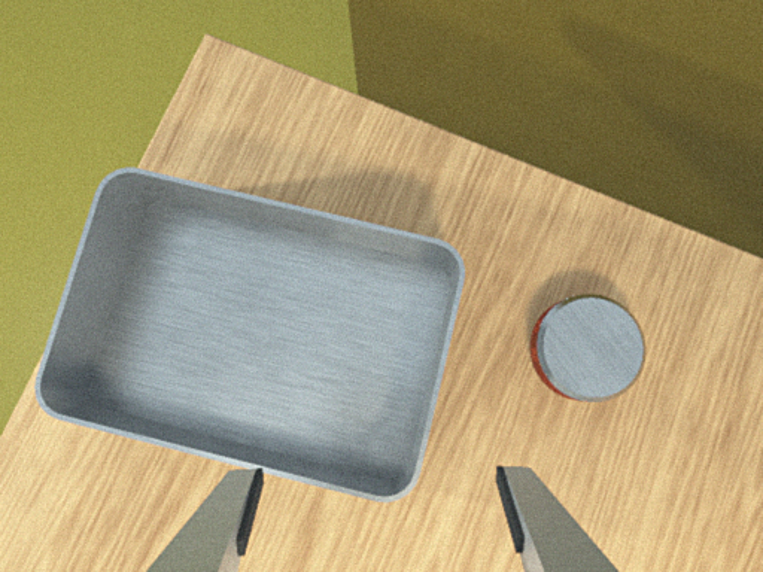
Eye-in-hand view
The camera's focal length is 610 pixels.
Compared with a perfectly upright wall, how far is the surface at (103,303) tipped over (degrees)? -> 0
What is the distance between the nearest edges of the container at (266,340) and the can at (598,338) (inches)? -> 2.7
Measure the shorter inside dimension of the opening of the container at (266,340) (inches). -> 7.2
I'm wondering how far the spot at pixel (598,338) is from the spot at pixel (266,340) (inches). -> 10.5
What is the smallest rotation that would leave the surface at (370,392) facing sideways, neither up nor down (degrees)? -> 90
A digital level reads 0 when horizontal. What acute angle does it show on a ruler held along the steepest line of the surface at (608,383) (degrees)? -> 0
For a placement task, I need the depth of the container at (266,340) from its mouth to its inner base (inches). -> 2.9
